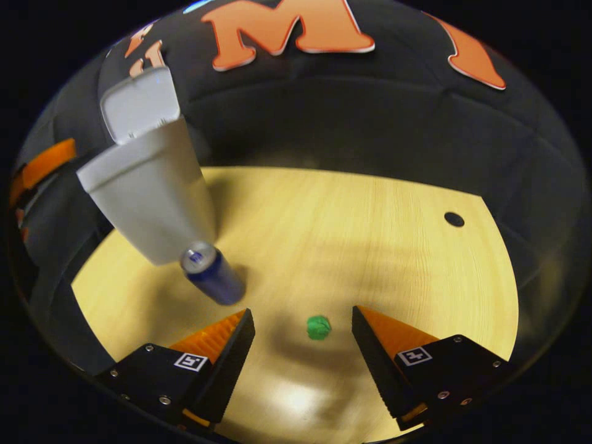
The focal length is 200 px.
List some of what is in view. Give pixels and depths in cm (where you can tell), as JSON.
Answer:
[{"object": "blue pop can", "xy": [211, 274]}, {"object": "small green crumpled paper", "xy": [319, 327]}, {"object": "desktop", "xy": [362, 246], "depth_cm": 28.0}, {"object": "bin", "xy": [150, 191], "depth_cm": 20.9}]

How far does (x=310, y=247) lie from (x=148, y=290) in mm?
304

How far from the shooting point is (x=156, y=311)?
0.752 feet

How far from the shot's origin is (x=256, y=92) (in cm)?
34.3

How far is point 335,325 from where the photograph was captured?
0.648ft

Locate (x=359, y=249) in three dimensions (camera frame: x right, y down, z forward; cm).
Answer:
(9.3, 4.5, 27.8)

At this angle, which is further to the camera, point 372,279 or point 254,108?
point 254,108

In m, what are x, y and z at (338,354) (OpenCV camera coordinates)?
(0.046, 0.164, 0.167)

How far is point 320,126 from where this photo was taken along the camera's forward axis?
37.5 centimetres

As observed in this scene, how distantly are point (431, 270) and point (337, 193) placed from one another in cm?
24.8

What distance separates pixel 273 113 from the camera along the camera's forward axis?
1.248 ft

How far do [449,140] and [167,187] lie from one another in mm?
501

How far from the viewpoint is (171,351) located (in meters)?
0.063

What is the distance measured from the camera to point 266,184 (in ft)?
1.503

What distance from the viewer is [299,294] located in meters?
0.233

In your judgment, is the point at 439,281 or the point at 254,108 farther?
the point at 254,108

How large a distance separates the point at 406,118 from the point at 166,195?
436mm
